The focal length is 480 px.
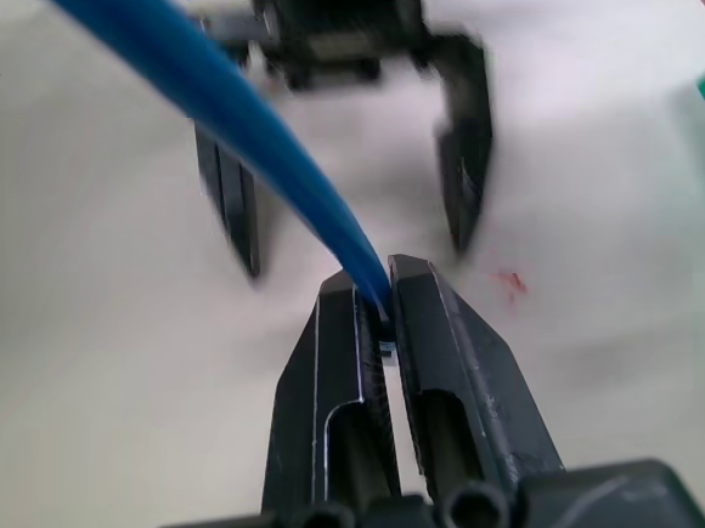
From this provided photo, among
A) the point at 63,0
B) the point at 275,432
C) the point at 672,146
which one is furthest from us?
the point at 672,146

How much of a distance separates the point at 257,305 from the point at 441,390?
0.11 m

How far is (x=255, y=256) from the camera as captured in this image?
0.547 feet

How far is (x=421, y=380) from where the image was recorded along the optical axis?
6.5 cm

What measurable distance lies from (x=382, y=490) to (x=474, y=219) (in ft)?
0.39

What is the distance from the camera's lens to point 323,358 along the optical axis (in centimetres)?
7.0

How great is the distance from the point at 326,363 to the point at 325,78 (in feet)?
0.41

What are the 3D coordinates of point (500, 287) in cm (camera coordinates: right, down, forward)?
(5.1, 0.8, 16.9)

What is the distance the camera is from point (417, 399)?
6.4cm

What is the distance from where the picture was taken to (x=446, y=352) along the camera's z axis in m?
0.07

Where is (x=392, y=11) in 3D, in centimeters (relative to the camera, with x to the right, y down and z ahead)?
(1.2, -7.5, 14.1)

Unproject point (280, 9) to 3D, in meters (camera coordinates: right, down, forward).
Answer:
(-0.021, -0.073, 0.135)

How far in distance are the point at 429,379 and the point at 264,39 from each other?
0.432 ft

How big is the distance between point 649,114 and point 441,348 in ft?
0.62

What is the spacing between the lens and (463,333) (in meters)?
0.07

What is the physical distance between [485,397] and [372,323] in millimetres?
23

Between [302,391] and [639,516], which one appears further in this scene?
[302,391]

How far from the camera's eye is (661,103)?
0.670ft

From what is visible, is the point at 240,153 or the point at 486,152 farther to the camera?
the point at 486,152

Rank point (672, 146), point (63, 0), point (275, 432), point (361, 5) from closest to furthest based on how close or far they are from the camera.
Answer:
point (63, 0)
point (275, 432)
point (361, 5)
point (672, 146)

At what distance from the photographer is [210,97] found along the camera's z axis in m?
0.05

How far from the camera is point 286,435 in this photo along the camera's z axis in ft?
0.21
